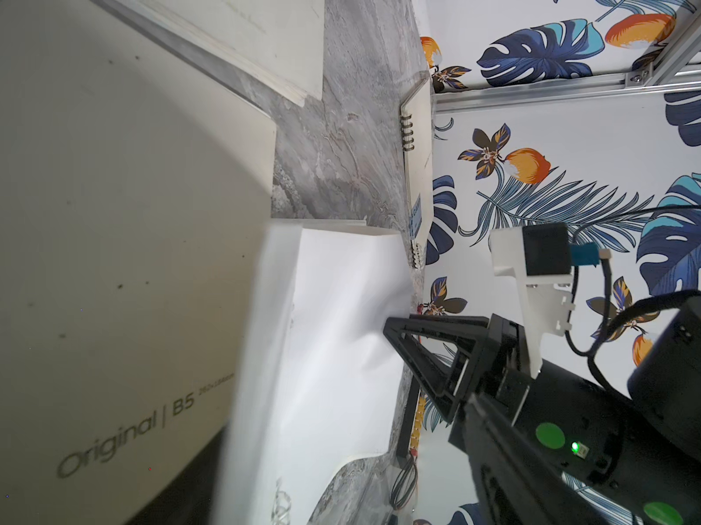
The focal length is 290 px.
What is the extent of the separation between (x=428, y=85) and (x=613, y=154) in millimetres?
396

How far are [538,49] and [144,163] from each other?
65.9 centimetres

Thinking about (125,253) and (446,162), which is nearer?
(125,253)

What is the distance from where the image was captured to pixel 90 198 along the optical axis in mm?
93

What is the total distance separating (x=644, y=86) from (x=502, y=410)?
2.241 feet

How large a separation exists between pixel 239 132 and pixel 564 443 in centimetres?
25.6

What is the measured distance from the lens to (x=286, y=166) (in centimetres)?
17.6

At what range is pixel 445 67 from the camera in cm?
59.1

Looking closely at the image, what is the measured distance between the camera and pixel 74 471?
0.098 metres

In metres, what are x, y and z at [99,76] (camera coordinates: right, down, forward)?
(-0.076, -0.053, 0.092)

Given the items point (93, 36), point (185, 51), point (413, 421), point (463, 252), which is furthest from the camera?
point (463, 252)

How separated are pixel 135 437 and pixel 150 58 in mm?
125

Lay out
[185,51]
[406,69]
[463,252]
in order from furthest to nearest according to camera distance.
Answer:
[463,252] → [406,69] → [185,51]

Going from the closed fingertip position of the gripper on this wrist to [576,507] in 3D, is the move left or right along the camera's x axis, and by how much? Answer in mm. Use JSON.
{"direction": "right", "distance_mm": 36}

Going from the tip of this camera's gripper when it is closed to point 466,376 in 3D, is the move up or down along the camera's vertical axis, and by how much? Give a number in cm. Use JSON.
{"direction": "down", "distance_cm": 3.0}

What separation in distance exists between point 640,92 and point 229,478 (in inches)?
32.09

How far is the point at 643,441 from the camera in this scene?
0.167m

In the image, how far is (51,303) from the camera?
0.289 ft

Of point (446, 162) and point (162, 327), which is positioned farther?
point (446, 162)

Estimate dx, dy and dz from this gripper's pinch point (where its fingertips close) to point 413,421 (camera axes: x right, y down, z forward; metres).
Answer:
(0.105, 0.212, 0.422)

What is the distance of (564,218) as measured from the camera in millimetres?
570

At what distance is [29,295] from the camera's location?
8.4 centimetres

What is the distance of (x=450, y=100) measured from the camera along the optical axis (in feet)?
2.171

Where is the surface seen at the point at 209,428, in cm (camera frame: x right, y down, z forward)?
(-6.4, 7.1, 14.2)

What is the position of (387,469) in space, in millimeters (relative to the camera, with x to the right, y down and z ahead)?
(59, 290, 453)

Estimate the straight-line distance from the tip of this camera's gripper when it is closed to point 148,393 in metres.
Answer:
0.082

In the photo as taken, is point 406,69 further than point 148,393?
Yes
